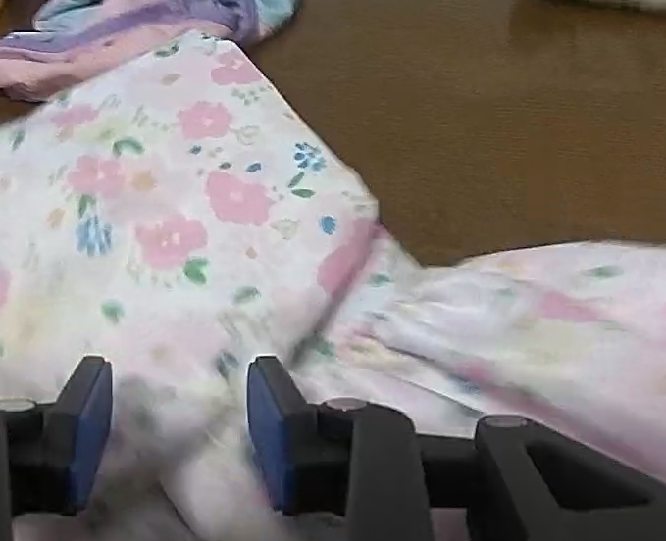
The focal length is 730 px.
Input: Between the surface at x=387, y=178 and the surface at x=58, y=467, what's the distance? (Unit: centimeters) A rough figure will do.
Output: About 20 centimeters
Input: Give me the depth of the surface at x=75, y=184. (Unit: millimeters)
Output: About 157 millimeters
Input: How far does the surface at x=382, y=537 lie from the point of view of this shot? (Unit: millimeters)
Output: About 69 millimeters
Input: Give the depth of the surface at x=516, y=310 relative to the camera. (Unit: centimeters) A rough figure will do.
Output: About 14 centimeters
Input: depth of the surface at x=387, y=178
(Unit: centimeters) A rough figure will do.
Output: About 27 centimeters
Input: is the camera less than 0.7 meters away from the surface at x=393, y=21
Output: Yes
